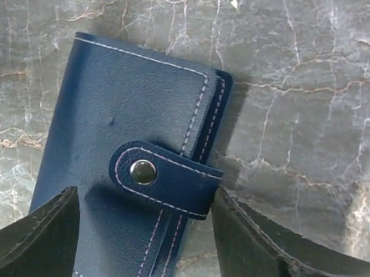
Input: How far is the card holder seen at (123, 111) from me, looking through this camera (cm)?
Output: 15.0 cm.
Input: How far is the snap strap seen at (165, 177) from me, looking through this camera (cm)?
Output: 13.7 cm.
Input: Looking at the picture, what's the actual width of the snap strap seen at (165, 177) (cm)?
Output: Close to 2.1 cm.
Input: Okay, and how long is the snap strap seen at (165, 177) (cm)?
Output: It comes to about 4.2 cm.
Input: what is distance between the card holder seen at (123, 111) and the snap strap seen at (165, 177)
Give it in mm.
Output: I'd say 34 mm.
